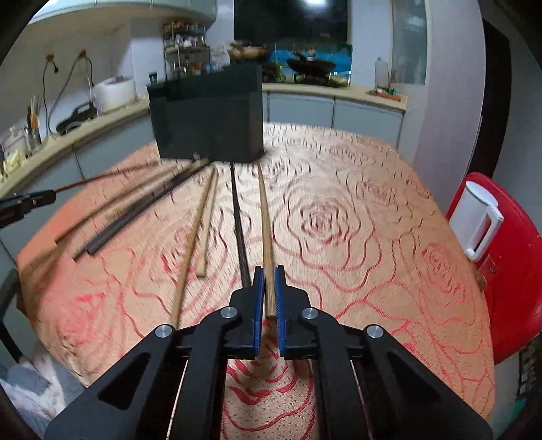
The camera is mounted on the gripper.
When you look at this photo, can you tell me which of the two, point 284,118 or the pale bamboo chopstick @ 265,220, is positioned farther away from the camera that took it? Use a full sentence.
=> Of point 284,118 and the pale bamboo chopstick @ 265,220, the more remote from the camera is point 284,118.
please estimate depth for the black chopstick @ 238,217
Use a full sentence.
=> The estimated depth of the black chopstick @ 238,217 from the camera is 22.4 cm.
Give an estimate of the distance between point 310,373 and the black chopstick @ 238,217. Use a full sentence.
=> Point 310,373 and the black chopstick @ 238,217 sit about 16.7 cm from each other.
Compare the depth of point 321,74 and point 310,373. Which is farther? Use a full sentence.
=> Out of point 321,74 and point 310,373, the one further from the camera is point 321,74.
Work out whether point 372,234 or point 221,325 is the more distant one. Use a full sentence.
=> Of point 372,234 and point 221,325, the camera is farther from point 372,234.
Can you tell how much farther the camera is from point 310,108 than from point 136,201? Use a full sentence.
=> The distance from the camera to point 310,108 exceeds that to point 136,201 by 73.7 cm.
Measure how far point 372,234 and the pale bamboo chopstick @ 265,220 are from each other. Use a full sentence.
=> The real-world distance between point 372,234 and the pale bamboo chopstick @ 265,220 is approximately 11.7 cm.
